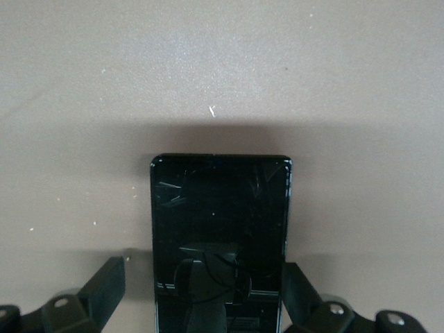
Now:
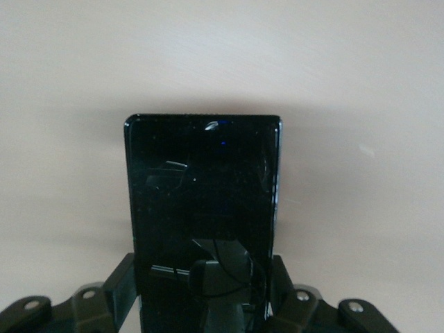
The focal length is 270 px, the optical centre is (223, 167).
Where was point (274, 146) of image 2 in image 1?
moved
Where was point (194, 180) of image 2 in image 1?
moved
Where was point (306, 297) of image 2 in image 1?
on the gripper
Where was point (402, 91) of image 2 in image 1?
[237, 33]
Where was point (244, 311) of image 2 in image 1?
moved
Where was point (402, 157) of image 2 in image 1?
[257, 120]
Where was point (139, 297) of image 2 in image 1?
moved
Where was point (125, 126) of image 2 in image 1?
moved
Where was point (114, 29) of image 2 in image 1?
out of view
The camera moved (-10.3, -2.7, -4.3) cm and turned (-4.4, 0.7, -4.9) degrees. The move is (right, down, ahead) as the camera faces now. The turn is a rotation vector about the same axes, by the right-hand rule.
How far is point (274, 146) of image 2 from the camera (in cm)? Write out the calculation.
Match in image 1: it moved, so can't triangulate
Depth by eye ≈ 11.7 cm
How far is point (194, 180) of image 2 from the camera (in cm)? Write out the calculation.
Match in image 1: it moved, so can't triangulate
Depth by eye ≈ 12.4 cm
